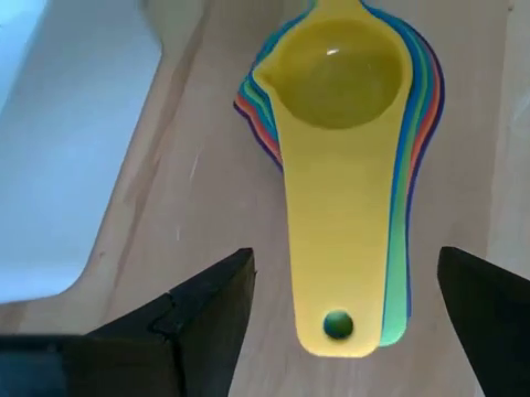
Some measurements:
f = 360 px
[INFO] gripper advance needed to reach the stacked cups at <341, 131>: 0.031 m
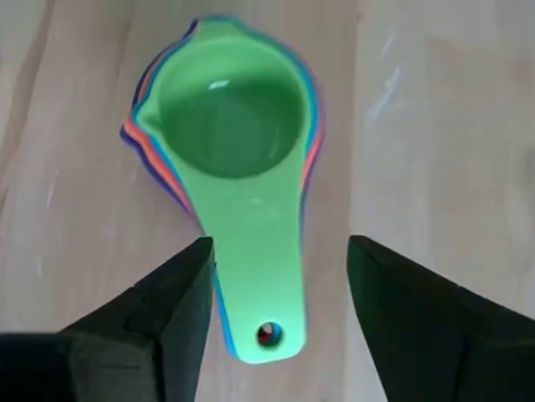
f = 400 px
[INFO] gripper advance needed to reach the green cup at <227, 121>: 0.082 m
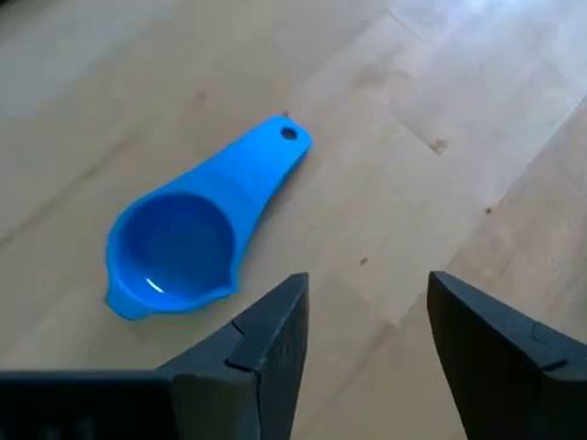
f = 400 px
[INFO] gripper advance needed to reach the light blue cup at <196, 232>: 0.106 m
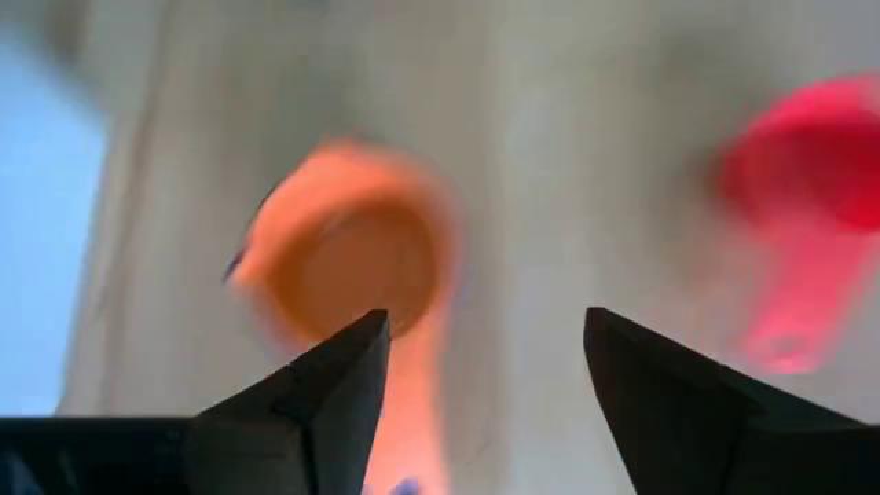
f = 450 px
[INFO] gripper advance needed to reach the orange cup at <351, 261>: 0.111 m
